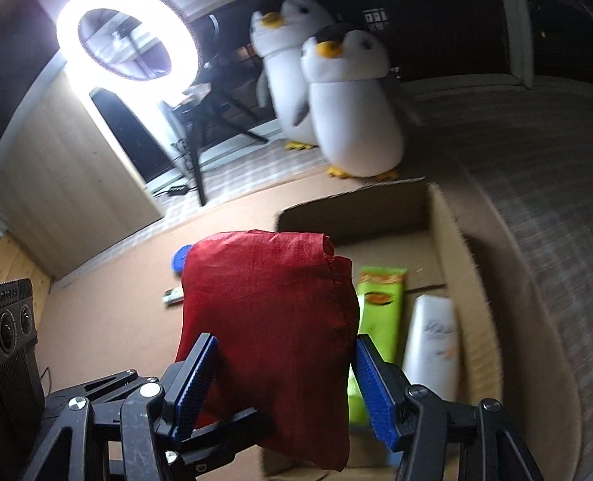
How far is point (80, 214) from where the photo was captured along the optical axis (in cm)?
48.9

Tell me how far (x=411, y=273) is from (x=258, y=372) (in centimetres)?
20.1

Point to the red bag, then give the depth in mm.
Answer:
(269,316), 113 mm

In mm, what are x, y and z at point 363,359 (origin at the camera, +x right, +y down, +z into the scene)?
(27, 47, 97)

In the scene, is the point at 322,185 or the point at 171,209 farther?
the point at 171,209

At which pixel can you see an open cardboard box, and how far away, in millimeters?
(446, 247), 230 millimeters

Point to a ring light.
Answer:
(127,36)

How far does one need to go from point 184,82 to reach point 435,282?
1.388 feet

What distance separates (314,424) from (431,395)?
0.055m

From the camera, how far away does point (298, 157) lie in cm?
46.3

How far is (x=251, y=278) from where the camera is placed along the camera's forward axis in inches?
4.79

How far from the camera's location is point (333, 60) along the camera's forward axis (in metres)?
0.240

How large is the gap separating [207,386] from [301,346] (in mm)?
43

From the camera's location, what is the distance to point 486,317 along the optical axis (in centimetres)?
15.2

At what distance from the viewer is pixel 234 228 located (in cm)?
40.0

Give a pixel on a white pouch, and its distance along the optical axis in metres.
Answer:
(433, 341), 0.180 metres

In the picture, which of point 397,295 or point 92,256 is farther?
point 92,256

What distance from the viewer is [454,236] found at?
0.683 ft

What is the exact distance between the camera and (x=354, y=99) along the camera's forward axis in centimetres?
26.8

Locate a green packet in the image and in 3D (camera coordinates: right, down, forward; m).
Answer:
(381, 311), at (0.077, 0.063, 0.225)

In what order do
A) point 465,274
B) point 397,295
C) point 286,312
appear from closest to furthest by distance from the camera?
point 286,312 < point 465,274 < point 397,295

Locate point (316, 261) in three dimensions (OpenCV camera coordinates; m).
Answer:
(0.009, 0.009, 0.116)
